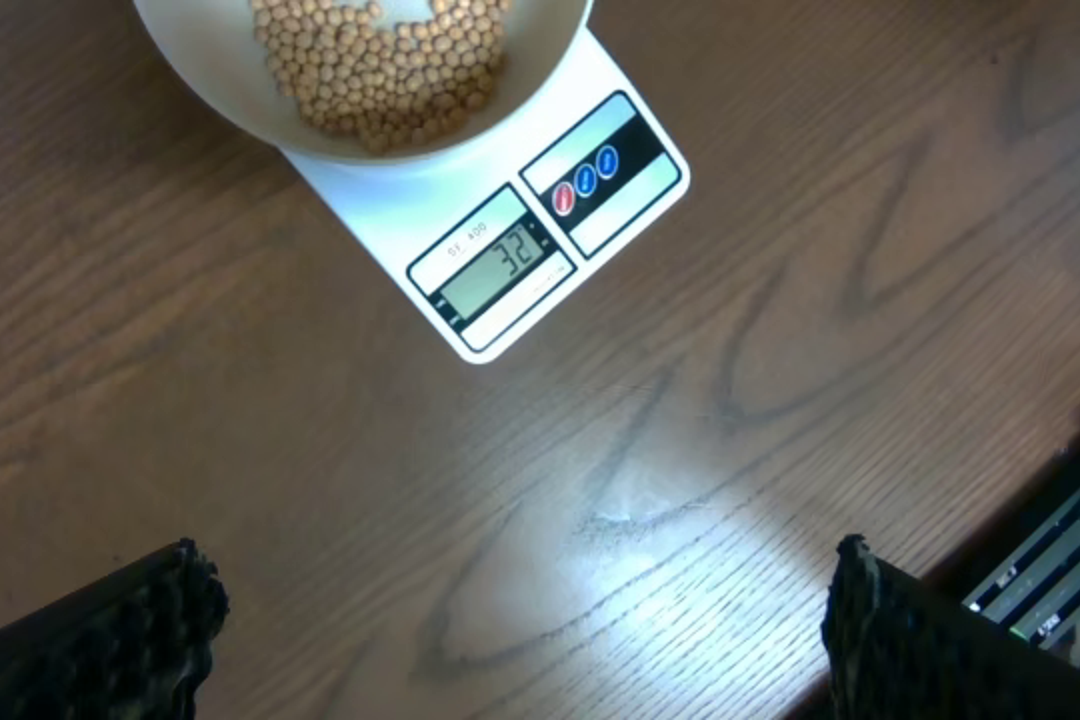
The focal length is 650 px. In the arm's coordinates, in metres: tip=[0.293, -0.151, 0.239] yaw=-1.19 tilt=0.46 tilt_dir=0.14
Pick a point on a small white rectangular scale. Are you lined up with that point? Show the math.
Small white rectangular scale: at (491, 231)
Where the gripper would land: (472, 420)
Error right in the image ≈ 0.008 m
Error up in the image ≈ 0.095 m
Image right, in the arm's axes = (cos(yaw), sin(yaw)) = (cos(-1.19), sin(-1.19)) = (0.372, -0.928)
Image up, in the arm's axes = (-sin(yaw), cos(yaw)) = (0.928, 0.372)
Move = error right · image right + error up · image up = 0.008 · (0.372, -0.928) + 0.095 · (0.928, 0.372) = (0.091, 0.028) m
Goal = tip + move = (0.293, -0.151) + (0.091, 0.028) = (0.384, -0.123) m
Distance to move = √(0.091² + 0.028²) = 0.095 m
Lined up (within 0.02 m)? 0.095 ≥ 0.02, so no
